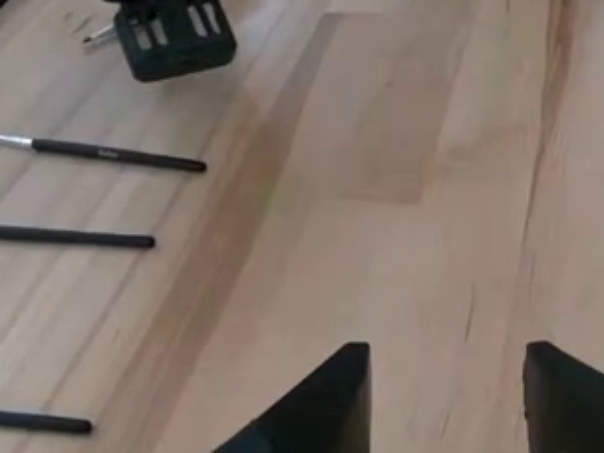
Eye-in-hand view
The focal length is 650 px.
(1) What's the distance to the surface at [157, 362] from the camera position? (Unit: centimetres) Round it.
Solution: 25
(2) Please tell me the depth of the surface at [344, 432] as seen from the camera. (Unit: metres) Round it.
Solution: 0.08
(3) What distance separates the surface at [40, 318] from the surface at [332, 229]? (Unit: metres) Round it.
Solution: 0.13
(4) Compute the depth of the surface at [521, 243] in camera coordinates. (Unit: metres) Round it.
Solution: 0.25
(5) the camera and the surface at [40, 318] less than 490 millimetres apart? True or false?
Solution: true
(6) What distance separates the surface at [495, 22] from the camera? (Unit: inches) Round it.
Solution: 14
